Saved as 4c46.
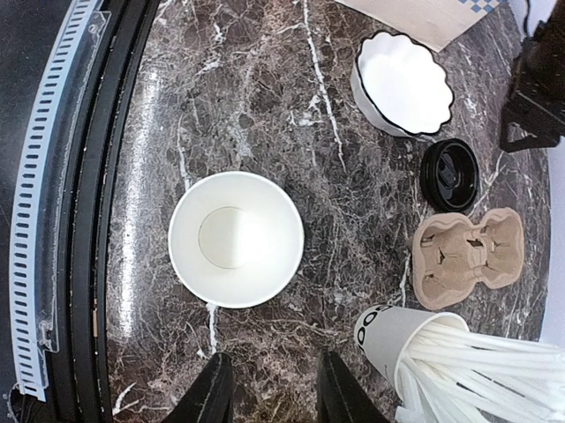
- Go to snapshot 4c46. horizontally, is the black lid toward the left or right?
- right
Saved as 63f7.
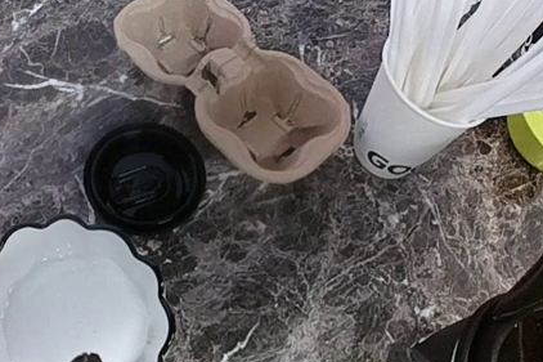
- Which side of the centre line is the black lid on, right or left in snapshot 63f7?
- left
